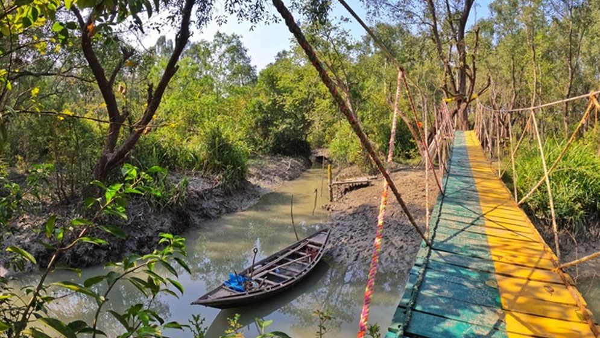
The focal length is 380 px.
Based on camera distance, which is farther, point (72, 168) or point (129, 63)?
point (72, 168)

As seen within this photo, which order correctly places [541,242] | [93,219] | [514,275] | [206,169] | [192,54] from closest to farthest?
1. [93,219]
2. [514,275]
3. [541,242]
4. [206,169]
5. [192,54]

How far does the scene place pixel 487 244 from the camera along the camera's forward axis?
2.96 metres

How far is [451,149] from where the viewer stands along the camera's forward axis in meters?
8.19

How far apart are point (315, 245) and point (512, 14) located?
47.2 feet

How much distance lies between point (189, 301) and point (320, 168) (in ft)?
36.8

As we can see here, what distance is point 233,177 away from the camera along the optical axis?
380 inches

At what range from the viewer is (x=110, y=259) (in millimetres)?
5887

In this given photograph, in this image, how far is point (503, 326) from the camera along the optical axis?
1.88m

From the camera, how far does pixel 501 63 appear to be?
16.8 metres

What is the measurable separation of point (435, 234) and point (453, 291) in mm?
953

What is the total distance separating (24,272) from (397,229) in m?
5.64

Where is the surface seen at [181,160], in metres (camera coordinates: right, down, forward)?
(-2.82, -0.19, 9.19)

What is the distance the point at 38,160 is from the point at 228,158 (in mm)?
3996

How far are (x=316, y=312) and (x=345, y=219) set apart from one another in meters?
5.15

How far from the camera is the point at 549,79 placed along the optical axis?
13.9m

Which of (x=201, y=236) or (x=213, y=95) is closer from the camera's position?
(x=201, y=236)

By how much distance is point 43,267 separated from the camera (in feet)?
17.7

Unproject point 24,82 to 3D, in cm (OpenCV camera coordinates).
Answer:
(-420, -132, 587)

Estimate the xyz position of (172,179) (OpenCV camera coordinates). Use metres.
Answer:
(-2.75, 0.23, 8.28)

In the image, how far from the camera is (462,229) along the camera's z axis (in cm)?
329

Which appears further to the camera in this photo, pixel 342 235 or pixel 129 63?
pixel 342 235

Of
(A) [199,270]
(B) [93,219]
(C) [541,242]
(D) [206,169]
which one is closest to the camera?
(B) [93,219]
